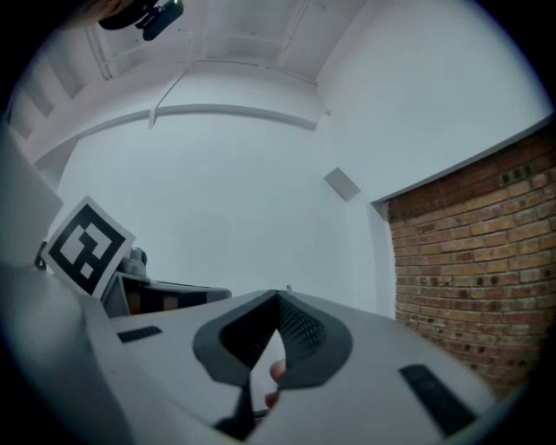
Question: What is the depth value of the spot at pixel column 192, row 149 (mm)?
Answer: about 588 mm

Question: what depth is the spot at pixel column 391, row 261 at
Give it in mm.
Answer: about 640 mm

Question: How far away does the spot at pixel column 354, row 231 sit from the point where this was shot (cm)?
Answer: about 74.3 cm

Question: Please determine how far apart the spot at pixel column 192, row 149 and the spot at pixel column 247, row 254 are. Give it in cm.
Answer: about 64.1 cm

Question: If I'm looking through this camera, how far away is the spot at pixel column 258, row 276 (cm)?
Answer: about 57.6 cm

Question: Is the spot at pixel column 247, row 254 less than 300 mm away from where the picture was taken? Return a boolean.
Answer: false

